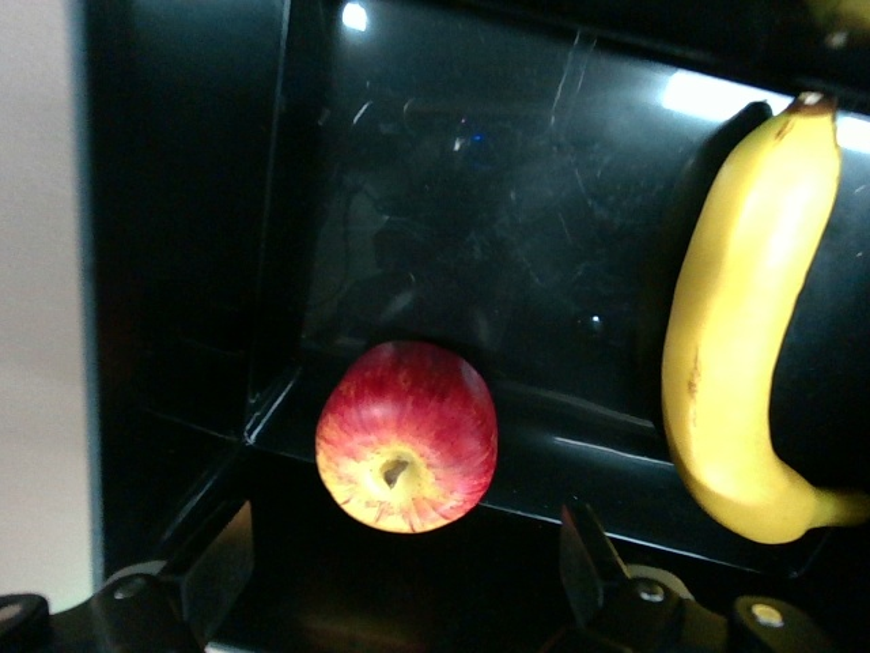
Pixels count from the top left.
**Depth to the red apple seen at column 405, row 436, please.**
It's about 18.8 centimetres away.

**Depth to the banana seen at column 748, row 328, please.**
It's about 18.5 centimetres away.

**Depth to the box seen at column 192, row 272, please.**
It's about 18.2 centimetres away.

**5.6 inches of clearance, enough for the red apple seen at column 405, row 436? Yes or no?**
yes

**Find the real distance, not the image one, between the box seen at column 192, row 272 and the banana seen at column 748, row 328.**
Close to 19.6 centimetres.

